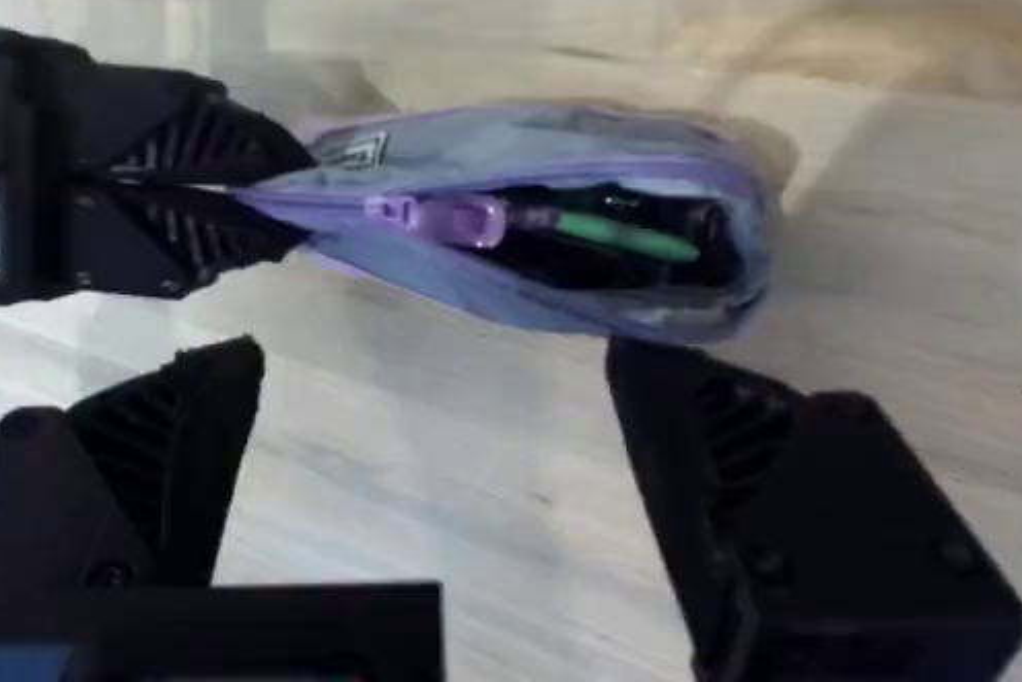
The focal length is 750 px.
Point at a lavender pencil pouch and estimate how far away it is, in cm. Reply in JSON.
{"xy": [477, 169], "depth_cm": 26.2}
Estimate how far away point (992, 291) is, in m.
0.271
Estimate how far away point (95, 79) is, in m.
0.284
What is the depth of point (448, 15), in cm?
34.1
